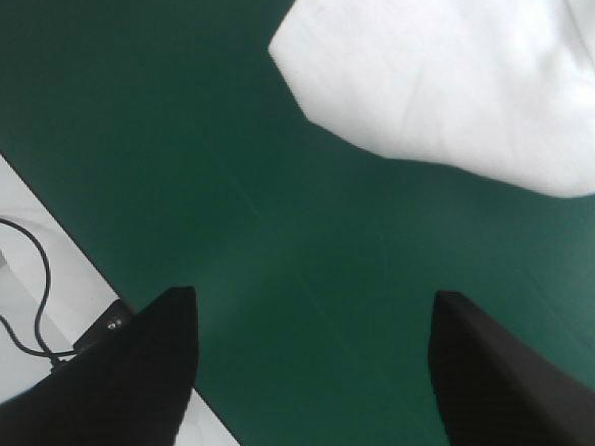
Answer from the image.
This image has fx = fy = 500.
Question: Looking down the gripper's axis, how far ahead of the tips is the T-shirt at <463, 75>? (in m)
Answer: About 0.053 m.

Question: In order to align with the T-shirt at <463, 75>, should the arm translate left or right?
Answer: Right.

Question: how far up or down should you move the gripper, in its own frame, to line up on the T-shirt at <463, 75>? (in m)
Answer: Up by 0.052 m.

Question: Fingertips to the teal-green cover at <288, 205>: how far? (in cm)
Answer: About 8.3 cm.

